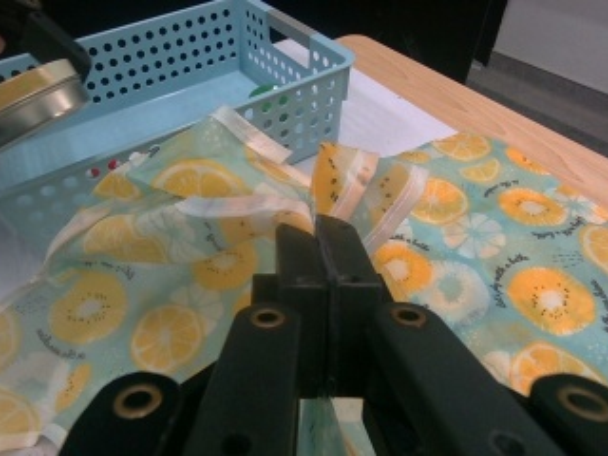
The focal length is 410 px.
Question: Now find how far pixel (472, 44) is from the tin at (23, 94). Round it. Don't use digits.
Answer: One hundred forty centimetres.

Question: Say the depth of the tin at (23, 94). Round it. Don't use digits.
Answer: Eighteen centimetres.

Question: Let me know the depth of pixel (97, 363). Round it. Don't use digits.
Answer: Twenty-five centimetres.

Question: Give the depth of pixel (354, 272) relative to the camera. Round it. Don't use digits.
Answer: Eight centimetres.

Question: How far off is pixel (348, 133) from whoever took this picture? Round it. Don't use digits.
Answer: Forty centimetres.

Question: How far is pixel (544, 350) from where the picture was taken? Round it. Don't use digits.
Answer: Twenty-five centimetres.

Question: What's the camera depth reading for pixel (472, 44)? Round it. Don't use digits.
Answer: One hundred thirty-one centimetres.

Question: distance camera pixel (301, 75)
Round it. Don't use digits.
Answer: Forty centimetres.

